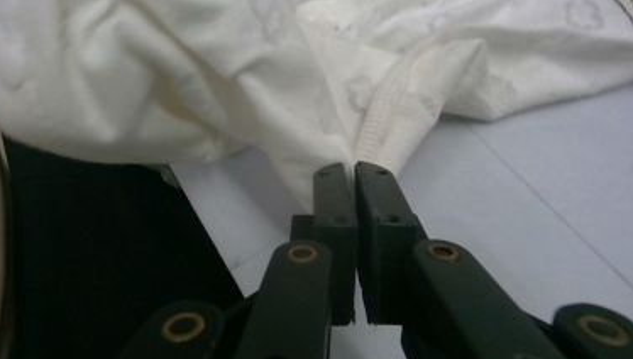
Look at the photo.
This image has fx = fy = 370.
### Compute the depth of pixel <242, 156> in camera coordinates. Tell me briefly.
17.3 cm, roughly.

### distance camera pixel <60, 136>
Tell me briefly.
Somewhere near 12.7 cm.

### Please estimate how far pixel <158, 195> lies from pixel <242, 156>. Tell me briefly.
Best guess: 7.8 cm.

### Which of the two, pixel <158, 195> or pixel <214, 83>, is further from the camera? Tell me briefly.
Pixel <158, 195>, I'd say.

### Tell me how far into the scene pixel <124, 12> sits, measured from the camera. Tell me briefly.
Somewhere near 11.9 cm.

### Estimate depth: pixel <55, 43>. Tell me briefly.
About 12.0 cm from the camera.

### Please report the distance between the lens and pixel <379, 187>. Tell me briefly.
Approximately 9.1 cm.

